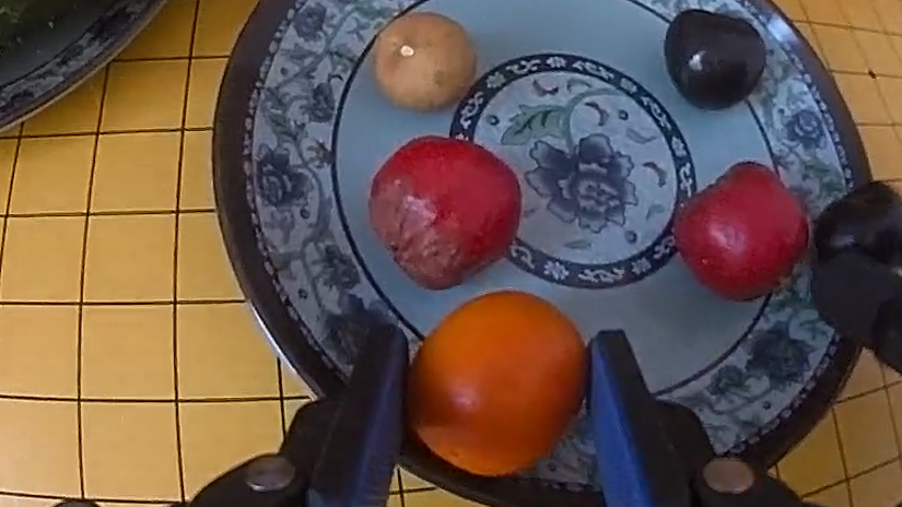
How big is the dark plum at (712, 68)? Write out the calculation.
Physical size ≈ 2.8 cm
Opposite edges: (707, 110), (721, 12)
Apparent size = √((721 - 707)² + (110 - 12)²) = 99 px
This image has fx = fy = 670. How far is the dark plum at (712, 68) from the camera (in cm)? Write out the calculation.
Distance = focal length · physical size / apparent size = 670 · 2.8 / 99 = 18.9 cm
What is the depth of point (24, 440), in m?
0.113
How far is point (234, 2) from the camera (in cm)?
17.7
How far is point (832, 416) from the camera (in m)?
0.160
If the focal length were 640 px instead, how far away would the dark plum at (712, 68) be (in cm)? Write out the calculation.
Distance = focal length · physical size / apparent size = 640 · 2.8 / 99 = 18.1 cm
